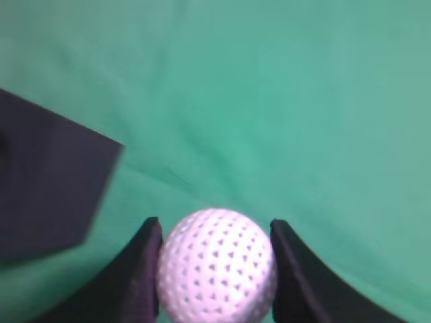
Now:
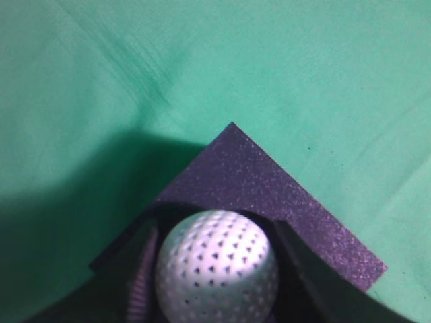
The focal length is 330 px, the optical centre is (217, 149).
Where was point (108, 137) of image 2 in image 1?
out of view
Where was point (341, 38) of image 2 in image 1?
out of view
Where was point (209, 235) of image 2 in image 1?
moved
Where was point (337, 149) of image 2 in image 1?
[110, 75]
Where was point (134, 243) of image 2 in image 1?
on the gripper
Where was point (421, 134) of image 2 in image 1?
[168, 39]
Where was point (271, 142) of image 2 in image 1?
[59, 89]
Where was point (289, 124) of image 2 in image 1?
[70, 70]
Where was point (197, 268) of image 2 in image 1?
moved
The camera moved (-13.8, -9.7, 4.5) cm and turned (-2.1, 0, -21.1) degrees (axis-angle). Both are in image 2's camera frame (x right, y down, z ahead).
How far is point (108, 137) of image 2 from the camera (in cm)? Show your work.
Match in image 1: out of view, so can't triangulate
Depth ≈ 22.9 cm
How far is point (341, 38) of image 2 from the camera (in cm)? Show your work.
Match in image 1: out of view, so can't triangulate
Depth ≈ 23.7 cm
